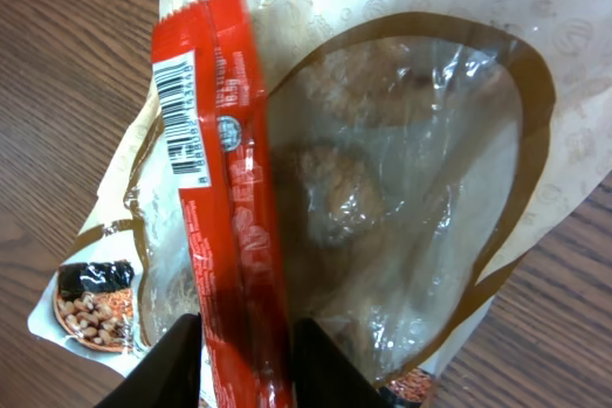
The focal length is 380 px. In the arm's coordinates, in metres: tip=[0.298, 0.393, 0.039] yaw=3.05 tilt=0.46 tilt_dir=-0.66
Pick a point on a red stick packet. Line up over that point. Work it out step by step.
Red stick packet: pixel (205, 61)
Going straight down, the gripper lands at: (250, 334)
Offset right in the picture ≈ -0.004 m
Offset up in the picture ≈ 0.063 m
Picture right, in the arm's axes = (cos(yaw), sin(yaw)) = (cos(3.05), sin(3.05)) = (-0.996, 0.091)
Picture up, in the arm's axes = (-sin(yaw), cos(yaw)) = (-0.091, -0.996)
Move = offset right * picture right + offset up * picture up = -0.004 * (-0.996, 0.091) + 0.063 * (-0.091, -0.996) = (-0.002, -0.063) m
Target = tip + move = (0.298, 0.393) + (-0.002, -0.063) = (0.296, 0.330) m
Length of the move = sqrt((-0.002)^2 + (-0.063)^2) = 0.063 m
Lined up already (within 0.02 m)? 0.063 >= 0.02, so no
